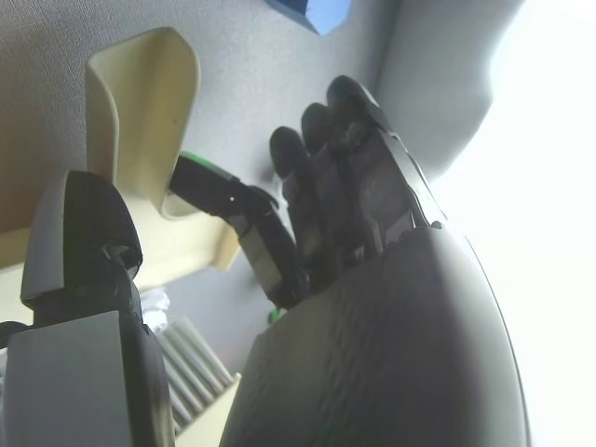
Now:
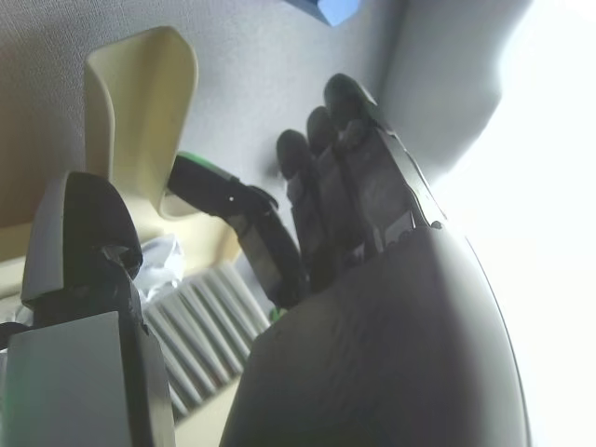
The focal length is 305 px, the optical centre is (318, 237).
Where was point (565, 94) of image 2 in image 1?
[557, 94]
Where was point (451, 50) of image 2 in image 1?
[442, 54]
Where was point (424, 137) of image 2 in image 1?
[418, 140]
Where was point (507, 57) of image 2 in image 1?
[497, 59]
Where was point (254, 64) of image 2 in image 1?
[245, 73]
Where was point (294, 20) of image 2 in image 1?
[284, 28]
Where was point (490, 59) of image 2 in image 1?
[480, 61]
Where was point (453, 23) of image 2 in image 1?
[444, 27]
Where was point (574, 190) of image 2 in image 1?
[569, 189]
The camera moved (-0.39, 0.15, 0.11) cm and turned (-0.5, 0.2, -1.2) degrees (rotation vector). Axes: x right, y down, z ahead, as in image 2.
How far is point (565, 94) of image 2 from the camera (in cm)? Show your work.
Match in image 1: (557, 94)
Lens distortion: small
Without the rotation = (557, 94) rotated by (0.5, -0.2, 1.2) degrees = (559, 96)
Shift in x = 559 - 565 = -6 px, too small to triangulate
Depth ≈ 22.3 cm
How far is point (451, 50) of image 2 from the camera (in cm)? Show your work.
Match in image 1: (442, 54)
Lens distortion: small
Without the rotation = (442, 54) rotated by (0.5, -0.2, 1.2) degrees = (445, 53)
Shift in x = 445 - 451 = -6 px, too small to triangulate
Depth ≈ 22.8 cm
